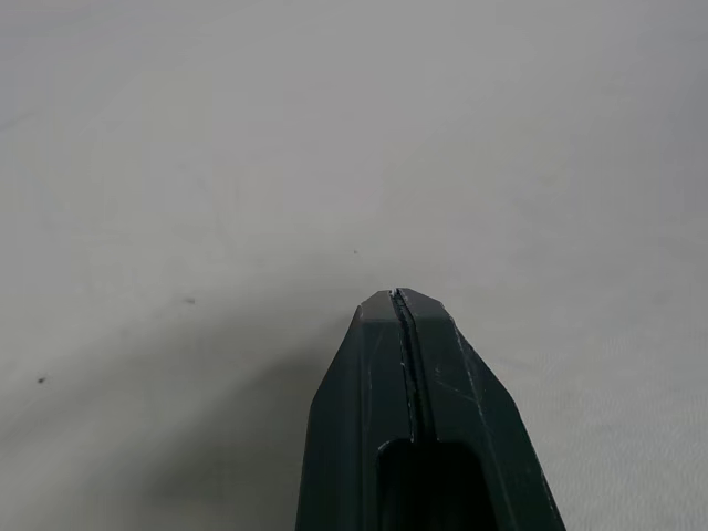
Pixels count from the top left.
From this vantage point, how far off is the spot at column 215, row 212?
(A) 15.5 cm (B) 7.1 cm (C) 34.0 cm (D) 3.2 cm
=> (A) 15.5 cm
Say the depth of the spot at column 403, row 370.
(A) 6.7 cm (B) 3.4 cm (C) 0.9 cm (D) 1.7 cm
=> (A) 6.7 cm
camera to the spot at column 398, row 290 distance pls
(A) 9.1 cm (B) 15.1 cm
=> (A) 9.1 cm
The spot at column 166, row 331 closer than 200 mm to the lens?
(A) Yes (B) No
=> (A) Yes
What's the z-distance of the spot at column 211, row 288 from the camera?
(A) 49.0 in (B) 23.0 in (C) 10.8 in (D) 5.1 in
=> (D) 5.1 in
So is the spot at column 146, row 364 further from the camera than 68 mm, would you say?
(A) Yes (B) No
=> (A) Yes
